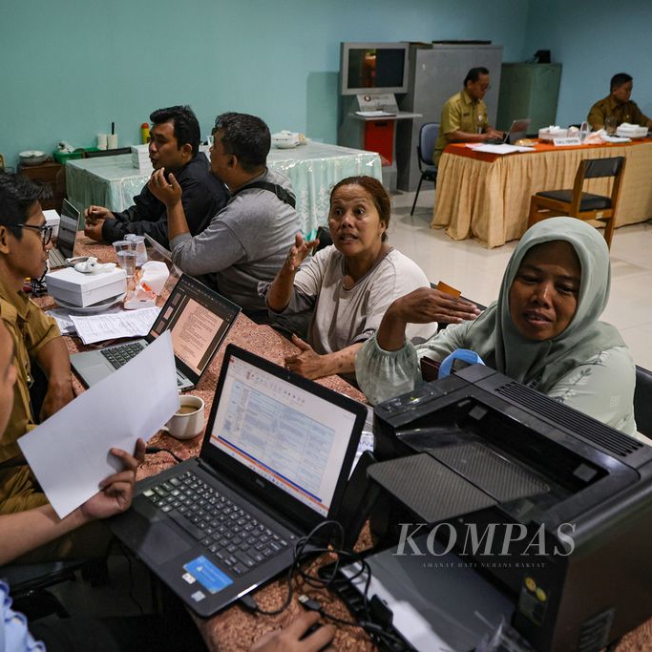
the depth at the white cardboard box @ (85, 285), in millimetres? 1905
For this image, is the open laptop @ (244, 485) less than 600 mm away from the camera? No.
Need depth of the laptop keyboard @ (218, 522) from the camera. Give it in millimetres. 1139
